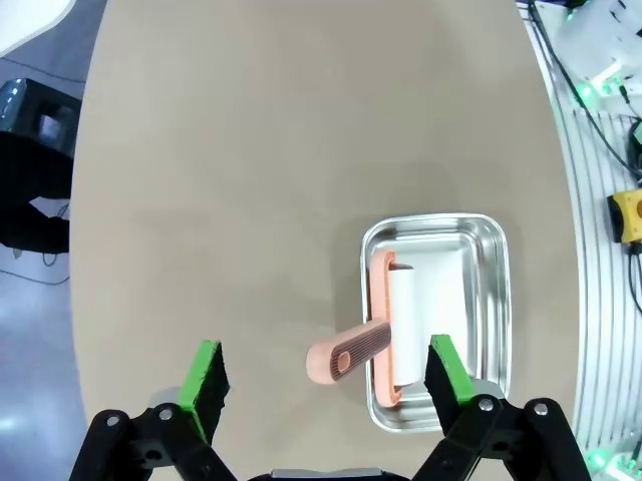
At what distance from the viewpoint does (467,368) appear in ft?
1.078

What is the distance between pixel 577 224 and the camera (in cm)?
47.3

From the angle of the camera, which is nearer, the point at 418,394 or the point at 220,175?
the point at 418,394

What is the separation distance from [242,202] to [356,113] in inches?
5.93

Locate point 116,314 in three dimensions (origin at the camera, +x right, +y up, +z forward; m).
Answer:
(-0.231, -0.078, 0.367)

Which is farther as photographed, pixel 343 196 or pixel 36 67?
pixel 36 67

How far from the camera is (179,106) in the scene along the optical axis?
38.1cm

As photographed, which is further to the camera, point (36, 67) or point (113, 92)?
point (36, 67)

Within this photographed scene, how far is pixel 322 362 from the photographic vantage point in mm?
188

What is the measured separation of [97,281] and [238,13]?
0.370 m

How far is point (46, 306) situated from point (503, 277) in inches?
66.53

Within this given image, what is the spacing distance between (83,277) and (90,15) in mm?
1875

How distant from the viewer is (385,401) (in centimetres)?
28.3

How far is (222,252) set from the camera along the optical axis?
362 mm

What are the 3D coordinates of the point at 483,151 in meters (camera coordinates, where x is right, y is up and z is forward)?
(0.171, 0.099, 0.348)

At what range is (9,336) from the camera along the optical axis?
1268 millimetres

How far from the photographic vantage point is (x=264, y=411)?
13.59 inches
